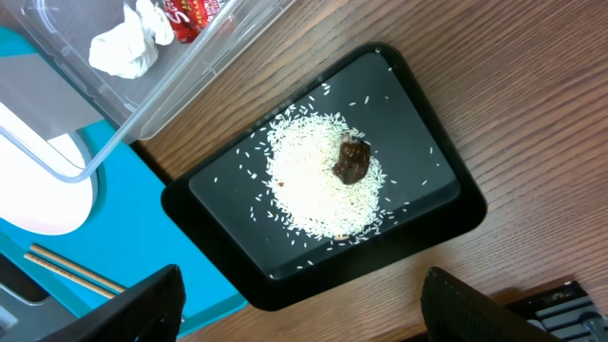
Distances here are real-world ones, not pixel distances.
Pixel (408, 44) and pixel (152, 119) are 25.4 centimetres apart.
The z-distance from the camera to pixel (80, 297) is 47.5 centimetres.
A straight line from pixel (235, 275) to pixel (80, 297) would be 30.4 centimetres long.
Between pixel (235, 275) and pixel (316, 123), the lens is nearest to pixel (316, 123).
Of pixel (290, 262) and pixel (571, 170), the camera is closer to pixel (571, 170).
